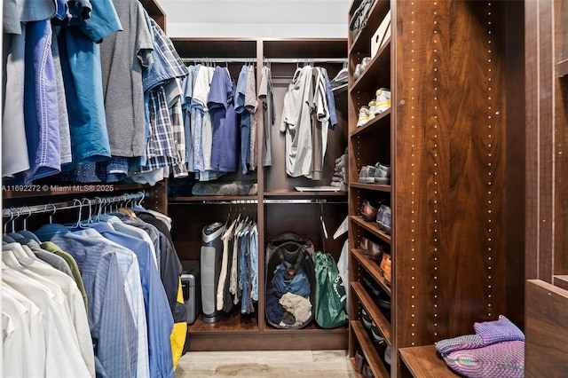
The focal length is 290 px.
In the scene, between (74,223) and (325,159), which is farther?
(325,159)

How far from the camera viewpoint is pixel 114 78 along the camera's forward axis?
104 cm

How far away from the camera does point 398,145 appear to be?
3.40ft

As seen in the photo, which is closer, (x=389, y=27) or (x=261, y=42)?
(x=389, y=27)

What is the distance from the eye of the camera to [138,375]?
103 centimetres

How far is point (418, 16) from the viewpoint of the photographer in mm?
1021

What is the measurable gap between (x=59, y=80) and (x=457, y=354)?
144 cm

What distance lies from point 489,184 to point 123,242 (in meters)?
1.41

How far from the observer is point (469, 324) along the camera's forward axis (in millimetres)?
1045

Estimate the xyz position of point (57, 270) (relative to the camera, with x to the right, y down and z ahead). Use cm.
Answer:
(-64, 23, 81)

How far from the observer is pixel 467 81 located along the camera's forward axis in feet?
3.39

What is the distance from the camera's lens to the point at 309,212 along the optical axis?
93.4 inches

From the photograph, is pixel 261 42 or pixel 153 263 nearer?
pixel 153 263

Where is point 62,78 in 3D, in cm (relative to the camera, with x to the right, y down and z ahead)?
(-64, -32, 82)

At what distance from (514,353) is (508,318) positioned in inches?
8.3

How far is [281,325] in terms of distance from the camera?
196 cm

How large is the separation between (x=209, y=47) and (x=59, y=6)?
150cm

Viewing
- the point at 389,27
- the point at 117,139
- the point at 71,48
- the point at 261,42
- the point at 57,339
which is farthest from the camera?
the point at 261,42

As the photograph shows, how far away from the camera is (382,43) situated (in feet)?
4.28

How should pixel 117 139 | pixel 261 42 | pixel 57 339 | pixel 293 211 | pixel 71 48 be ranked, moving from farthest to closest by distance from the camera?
pixel 293 211
pixel 261 42
pixel 117 139
pixel 71 48
pixel 57 339

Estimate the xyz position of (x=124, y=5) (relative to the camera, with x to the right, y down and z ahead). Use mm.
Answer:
(-629, -724, 1135)

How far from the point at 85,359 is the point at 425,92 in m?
1.36

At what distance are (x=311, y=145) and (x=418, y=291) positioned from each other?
1214 mm
